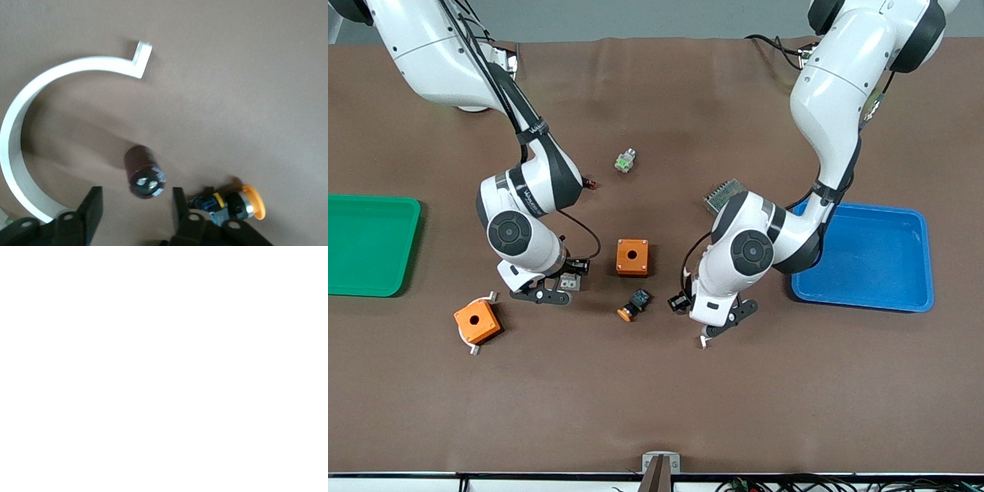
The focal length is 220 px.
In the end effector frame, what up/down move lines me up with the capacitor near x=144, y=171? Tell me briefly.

Offset is 2.5 cm up.

